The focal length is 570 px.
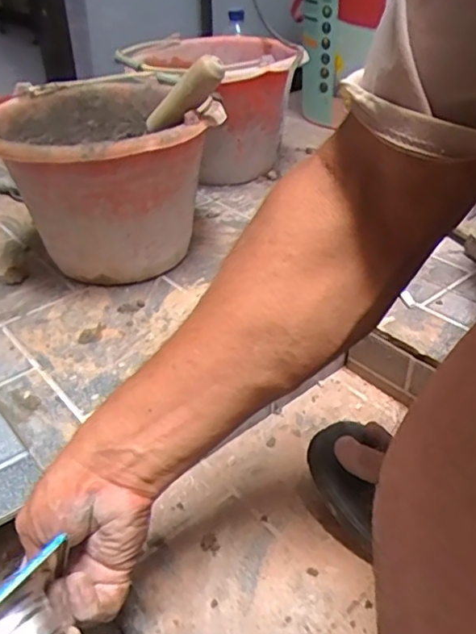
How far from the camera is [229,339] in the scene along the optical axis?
14.32 inches

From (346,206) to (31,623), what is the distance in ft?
1.02

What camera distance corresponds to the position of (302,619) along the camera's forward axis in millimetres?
468

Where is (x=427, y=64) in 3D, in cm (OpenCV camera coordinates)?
(9.2, -12.2, 27.6)

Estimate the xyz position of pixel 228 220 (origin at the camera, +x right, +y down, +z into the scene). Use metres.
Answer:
(-0.014, -0.150, 0.881)

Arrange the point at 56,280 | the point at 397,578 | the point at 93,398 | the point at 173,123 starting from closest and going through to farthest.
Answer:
the point at 397,578 → the point at 93,398 → the point at 173,123 → the point at 56,280

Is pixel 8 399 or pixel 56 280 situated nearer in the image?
pixel 8 399

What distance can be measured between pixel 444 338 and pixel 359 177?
13.68 inches

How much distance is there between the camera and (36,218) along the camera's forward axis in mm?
680

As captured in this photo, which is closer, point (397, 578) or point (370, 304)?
point (397, 578)

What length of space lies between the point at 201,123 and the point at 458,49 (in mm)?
403

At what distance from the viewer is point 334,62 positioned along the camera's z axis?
3.866 feet

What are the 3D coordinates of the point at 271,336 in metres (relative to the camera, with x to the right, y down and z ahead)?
(0.021, 0.012, 0.359)

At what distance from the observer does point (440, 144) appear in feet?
0.94

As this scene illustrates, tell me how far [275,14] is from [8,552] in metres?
1.11

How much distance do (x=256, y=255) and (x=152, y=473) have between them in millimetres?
161

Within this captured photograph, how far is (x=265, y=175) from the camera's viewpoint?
99.9 cm

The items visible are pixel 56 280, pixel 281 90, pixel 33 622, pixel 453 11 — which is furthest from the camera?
pixel 281 90

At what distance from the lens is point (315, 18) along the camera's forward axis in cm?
119.6

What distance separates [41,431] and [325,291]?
31.6 cm

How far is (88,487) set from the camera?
1.252 feet

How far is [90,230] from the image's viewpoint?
666mm

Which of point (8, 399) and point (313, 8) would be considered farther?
point (313, 8)
